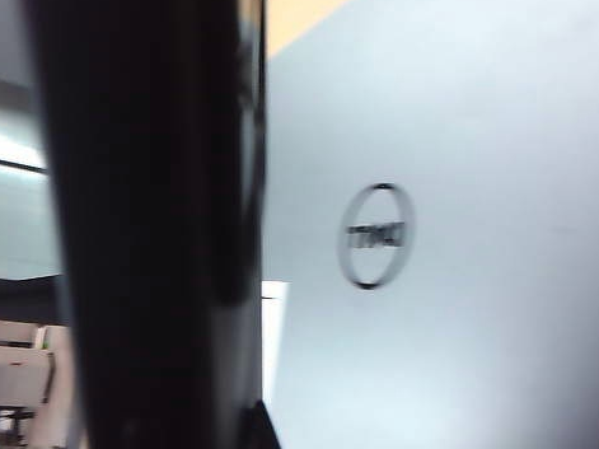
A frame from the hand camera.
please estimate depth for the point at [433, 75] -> 20.3cm
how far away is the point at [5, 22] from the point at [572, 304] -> 474.6cm
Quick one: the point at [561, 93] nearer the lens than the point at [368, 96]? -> yes
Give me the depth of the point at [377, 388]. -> 20.1cm
